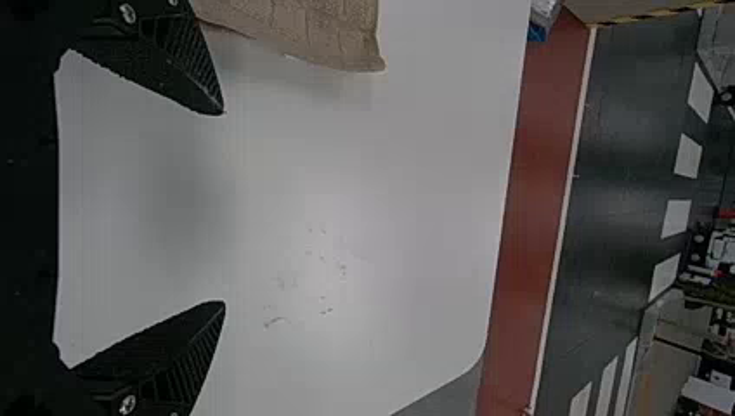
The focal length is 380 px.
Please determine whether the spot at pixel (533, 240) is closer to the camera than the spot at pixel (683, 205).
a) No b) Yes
b) Yes
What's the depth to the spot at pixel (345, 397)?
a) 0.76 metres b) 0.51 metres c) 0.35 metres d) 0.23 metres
c) 0.35 metres
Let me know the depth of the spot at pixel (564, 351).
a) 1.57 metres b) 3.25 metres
b) 3.25 metres
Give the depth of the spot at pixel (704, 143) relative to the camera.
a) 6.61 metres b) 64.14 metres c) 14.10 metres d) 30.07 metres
a) 6.61 metres
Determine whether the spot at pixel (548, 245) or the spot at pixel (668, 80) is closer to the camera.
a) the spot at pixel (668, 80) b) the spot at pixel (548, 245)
b) the spot at pixel (548, 245)
